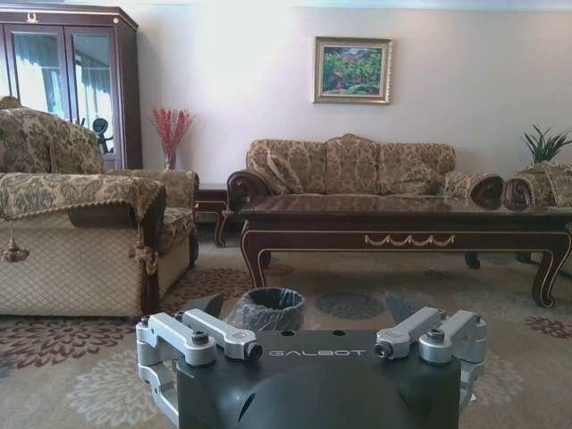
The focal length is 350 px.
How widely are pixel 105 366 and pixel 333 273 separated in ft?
4.97

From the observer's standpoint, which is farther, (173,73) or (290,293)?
(173,73)

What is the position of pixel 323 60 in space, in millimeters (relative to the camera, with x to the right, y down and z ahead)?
(366, -1630, 3595)

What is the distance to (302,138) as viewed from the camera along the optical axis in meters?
3.72

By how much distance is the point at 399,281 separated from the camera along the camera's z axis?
225.6cm

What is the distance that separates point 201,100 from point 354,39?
1680 millimetres

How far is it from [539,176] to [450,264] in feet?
3.11

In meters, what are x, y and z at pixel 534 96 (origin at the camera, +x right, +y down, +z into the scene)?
(2.616, -1.301, 3.704)

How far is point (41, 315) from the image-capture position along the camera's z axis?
5.383 ft

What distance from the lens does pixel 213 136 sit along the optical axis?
145.46 inches

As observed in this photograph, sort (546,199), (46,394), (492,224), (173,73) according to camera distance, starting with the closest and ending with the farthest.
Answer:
(46,394)
(492,224)
(546,199)
(173,73)

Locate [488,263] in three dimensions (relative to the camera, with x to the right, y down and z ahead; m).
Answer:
(1.536, 0.334, 2.676)

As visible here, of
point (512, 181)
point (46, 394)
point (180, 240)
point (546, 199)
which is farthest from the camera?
point (512, 181)

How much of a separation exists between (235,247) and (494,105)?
309.8cm

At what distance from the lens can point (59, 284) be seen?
5.008ft

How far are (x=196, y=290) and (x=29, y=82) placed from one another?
2.77m

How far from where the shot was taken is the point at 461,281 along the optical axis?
224.6 centimetres

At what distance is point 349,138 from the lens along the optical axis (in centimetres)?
353.9

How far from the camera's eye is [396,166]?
3.41 m

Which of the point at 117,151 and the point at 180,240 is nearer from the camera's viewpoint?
the point at 180,240

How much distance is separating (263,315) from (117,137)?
2815 millimetres

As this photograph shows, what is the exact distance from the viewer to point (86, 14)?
10.070 feet
